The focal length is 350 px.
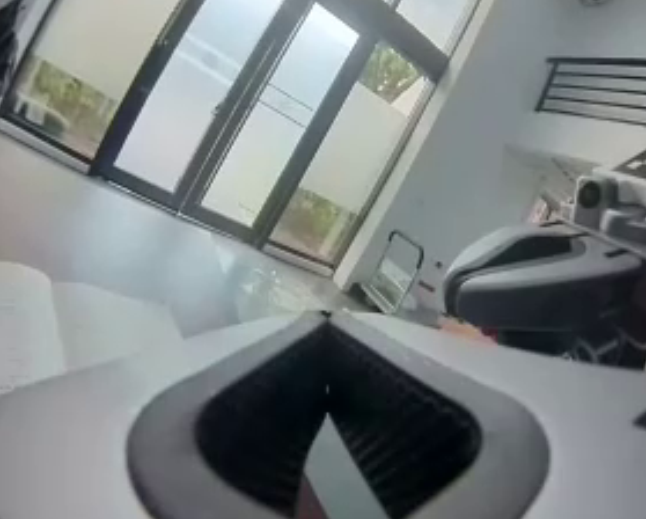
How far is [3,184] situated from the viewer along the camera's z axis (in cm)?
53.3

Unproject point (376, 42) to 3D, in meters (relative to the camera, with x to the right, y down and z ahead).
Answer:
(0.546, -2.086, 2.963)

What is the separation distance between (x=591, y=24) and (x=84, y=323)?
17.821 ft

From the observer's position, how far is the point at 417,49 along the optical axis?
10.180 ft

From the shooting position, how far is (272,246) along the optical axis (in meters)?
3.53

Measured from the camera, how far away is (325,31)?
2.76 m

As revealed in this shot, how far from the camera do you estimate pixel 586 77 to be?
10.424 ft

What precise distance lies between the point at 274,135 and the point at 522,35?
3.19 meters

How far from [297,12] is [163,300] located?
299.1 centimetres

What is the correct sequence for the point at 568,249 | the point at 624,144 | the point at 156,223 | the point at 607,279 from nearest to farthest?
the point at 607,279 < the point at 568,249 < the point at 156,223 < the point at 624,144

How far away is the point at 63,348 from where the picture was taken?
34.0 centimetres

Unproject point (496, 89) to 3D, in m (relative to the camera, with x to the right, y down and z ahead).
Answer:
(2.007, -1.806, 3.394)

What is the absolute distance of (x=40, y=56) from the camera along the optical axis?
2.04 meters

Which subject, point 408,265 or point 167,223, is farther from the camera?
point 408,265

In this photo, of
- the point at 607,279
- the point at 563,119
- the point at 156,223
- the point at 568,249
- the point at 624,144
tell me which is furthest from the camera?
the point at 563,119

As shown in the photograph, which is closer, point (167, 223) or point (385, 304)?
point (167, 223)

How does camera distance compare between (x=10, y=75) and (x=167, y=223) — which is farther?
(x=10, y=75)

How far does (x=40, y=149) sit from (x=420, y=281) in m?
3.87

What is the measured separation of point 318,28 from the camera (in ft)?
8.96

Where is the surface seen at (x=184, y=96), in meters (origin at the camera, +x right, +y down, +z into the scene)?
(-1.194, -1.314, 2.603)

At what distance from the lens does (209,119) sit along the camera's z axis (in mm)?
2775

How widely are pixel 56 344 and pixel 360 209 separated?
11.664 feet

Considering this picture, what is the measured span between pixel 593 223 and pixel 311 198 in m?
3.35
